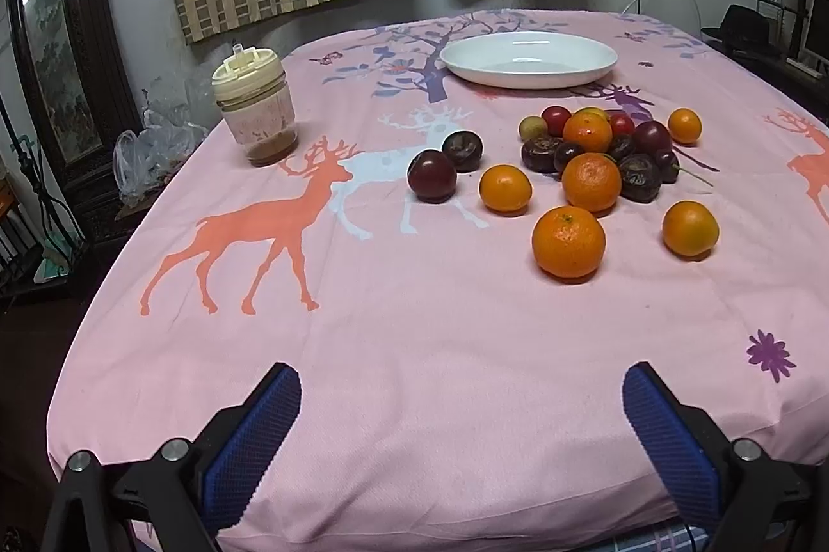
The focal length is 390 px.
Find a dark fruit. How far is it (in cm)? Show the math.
Position in the image: (432, 173)
Edges: (414, 158), (451, 195)
Size in pixels = √((451 − 414)² + (195 − 158)²) = 52 px
True size ≈ 4.0 cm
Distance from the camera = focal length × true size ÷ size in pixels = 390 × 4.0 ÷ 52 = 30.0 cm
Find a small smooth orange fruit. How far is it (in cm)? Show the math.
Position in the image: (567, 239)
Edges: (532, 242), (605, 242)
Size in pixels = 605 − 532 = 73 px
True size ≈ 4.4 cm
Distance from the camera = focal length × true size ÷ size in pixels = 390 × 4.4 ÷ 73 = 23.5 cm
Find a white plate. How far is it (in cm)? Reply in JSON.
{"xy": [503, 60], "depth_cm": 55.6}
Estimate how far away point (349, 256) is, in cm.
27.2
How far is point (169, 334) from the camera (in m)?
0.225
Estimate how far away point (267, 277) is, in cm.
26.5
